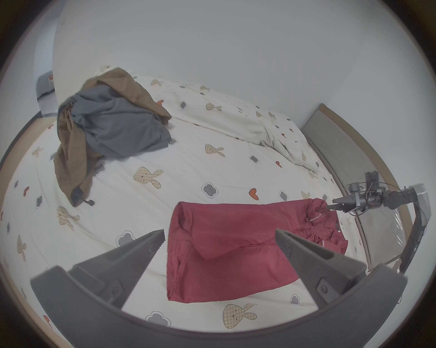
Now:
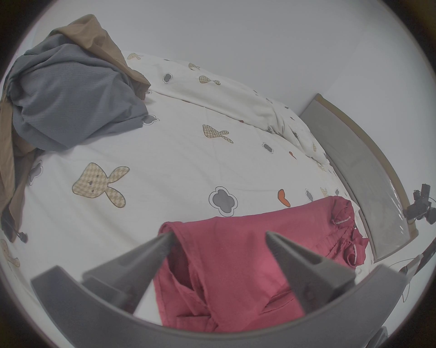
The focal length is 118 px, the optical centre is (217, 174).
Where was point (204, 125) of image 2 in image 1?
[206, 144]
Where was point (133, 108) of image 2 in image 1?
[162, 135]
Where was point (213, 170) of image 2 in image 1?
[207, 174]
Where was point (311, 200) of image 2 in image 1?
[285, 199]
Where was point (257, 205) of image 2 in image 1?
[231, 195]
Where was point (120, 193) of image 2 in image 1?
[158, 182]
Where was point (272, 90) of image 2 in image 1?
[275, 104]
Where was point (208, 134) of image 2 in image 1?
[208, 151]
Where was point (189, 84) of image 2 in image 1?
[198, 111]
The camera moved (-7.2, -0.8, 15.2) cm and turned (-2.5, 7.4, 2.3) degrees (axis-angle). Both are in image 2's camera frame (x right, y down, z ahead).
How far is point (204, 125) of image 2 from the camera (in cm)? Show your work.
Same point in image 1: (206, 144)
Lens distortion: small
Without the rotation = (206, 144) rotated by (2.5, -7.4, -2.3) degrees = (189, 139)
Shift in x = 189 − 204 = -15 px
Pixels from centre = 189 − 217 = -28 px
Depth = (focal length × move right − pixels from centre × move ahead) ÷ shift = (118 × (-7.2) − (-28) × 15.2) ÷ (-15) = (-849.6 − (-425.6)) ÷ (-15) = -424 ÷ (-15) = 28.3 cm
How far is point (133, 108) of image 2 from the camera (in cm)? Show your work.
Same point in image 1: (162, 135)
Lens distortion: too large to triangulate
Depth ≈ 19.0 cm
